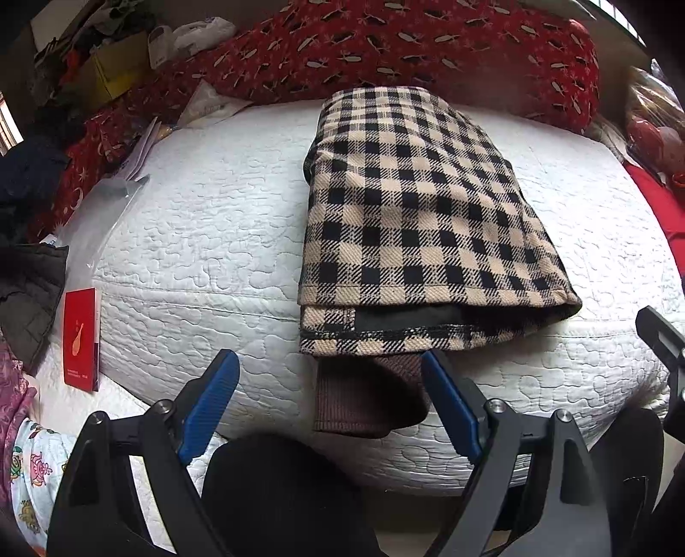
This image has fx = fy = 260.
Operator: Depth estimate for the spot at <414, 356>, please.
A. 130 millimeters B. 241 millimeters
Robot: A.
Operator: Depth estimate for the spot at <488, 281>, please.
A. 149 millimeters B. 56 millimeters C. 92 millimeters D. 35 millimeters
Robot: A.
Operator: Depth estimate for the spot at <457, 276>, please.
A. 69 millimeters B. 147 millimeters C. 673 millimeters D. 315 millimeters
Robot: B.
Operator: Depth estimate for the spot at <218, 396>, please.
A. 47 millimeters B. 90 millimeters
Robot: B.
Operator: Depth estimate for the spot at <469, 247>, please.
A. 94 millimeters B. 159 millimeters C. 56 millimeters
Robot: B.
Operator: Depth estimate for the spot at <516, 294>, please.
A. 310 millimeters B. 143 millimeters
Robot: B.
